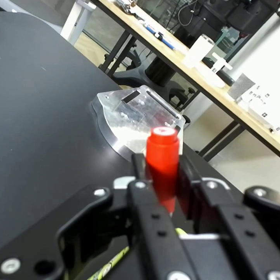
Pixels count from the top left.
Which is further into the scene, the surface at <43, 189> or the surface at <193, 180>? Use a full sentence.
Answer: From the camera's viewpoint, the farther of the surface at <43, 189> and the surface at <193, 180> is the surface at <43, 189>.
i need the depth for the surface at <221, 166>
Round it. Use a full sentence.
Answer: The surface at <221, 166> is at a depth of 2.2m.
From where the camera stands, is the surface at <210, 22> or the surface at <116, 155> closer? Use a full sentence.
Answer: Between the surface at <210, 22> and the surface at <116, 155>, the one that comes first in depth is the surface at <116, 155>.
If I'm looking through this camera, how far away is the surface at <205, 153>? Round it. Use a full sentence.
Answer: As far as I can tell, the surface at <205, 153> is 2.1m from the camera.
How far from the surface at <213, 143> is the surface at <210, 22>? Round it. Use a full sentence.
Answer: Taking depth into account, the surface at <210, 22> and the surface at <213, 143> are 0.9m apart.
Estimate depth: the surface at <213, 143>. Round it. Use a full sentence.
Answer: From the lens, the surface at <213, 143> is about 2.0m away.
